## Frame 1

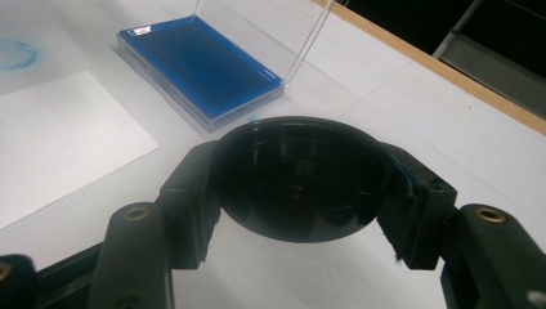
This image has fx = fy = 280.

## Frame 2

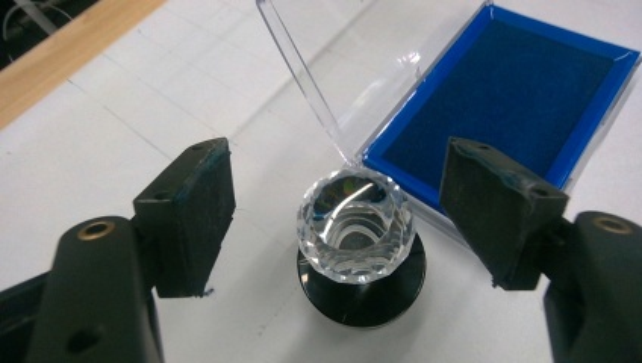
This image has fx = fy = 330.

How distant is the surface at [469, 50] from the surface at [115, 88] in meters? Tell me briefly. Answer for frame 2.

The surface at [115, 88] and the surface at [469, 50] are 0.234 metres apart.

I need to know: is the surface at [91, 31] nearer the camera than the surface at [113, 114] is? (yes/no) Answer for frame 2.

No.

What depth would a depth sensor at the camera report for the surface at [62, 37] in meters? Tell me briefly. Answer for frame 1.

In camera coordinates, the surface at [62, 37] has a depth of 0.253 metres.

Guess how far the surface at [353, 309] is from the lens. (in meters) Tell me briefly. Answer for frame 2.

The surface at [353, 309] sits 0.126 metres from the camera.

